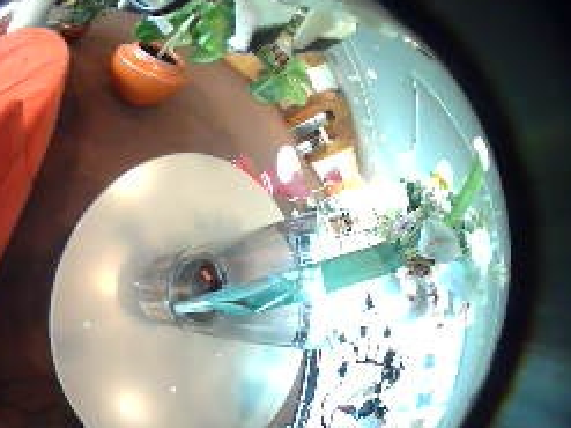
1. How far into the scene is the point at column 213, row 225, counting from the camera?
Roughly 15.0 inches
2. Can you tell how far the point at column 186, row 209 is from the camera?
Roughly 12.5 inches
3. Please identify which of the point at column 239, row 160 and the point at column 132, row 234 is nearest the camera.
The point at column 132, row 234
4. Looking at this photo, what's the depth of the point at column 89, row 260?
Roughly 4.7 inches
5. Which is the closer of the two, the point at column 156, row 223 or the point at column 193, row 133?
The point at column 156, row 223
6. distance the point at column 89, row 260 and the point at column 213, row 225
Roughly 10.9 inches
